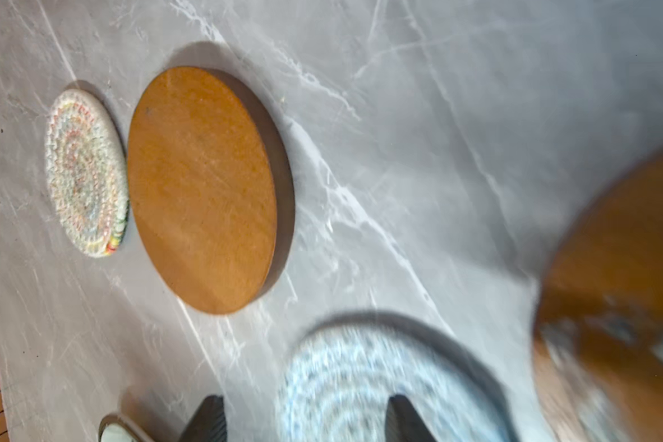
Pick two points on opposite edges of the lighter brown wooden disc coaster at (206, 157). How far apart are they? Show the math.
True span ≈ 10.3 cm
Edge pixels: (197, 68), (225, 313)
Apparent span = √((225 − 197)² + (313 − 68)²) = 247 px
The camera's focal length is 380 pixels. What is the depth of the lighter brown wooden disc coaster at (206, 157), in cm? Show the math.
Depth = focal length × true span / apparent span = 380 × 10.3 / 247 = 15.8 cm
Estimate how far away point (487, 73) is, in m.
0.105
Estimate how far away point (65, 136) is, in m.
0.257
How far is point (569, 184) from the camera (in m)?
0.097
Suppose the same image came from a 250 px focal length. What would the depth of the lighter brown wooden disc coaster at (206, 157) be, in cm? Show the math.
Depth = focal length × true span / apparent span = 250 × 10.3 / 247 = 10.4 cm
